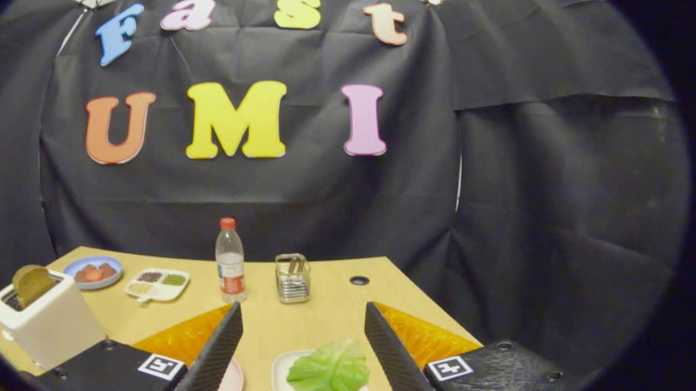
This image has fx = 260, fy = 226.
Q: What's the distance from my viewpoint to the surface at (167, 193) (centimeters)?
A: roughly 74.8 centimeters
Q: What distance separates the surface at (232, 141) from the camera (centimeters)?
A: roughly 81.4 centimeters
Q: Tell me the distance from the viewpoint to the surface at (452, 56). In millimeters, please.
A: roughly 900 millimeters
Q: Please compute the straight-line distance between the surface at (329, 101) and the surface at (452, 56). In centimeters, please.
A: roughly 62.4 centimeters
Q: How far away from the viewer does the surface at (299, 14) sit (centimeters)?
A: roughly 78.4 centimeters
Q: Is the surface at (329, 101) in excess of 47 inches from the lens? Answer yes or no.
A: no
